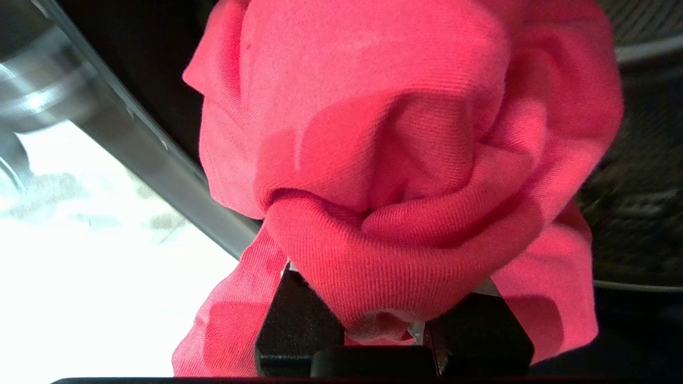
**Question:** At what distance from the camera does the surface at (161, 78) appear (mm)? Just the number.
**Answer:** 259

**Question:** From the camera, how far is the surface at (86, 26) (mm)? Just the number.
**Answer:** 209

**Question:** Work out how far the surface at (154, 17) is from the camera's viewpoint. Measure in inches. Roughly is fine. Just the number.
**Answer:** 9

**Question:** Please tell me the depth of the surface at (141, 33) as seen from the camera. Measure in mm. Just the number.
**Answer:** 235

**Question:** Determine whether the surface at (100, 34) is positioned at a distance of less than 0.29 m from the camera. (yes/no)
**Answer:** Yes.

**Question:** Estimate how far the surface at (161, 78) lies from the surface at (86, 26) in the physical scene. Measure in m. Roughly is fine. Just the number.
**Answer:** 0.06

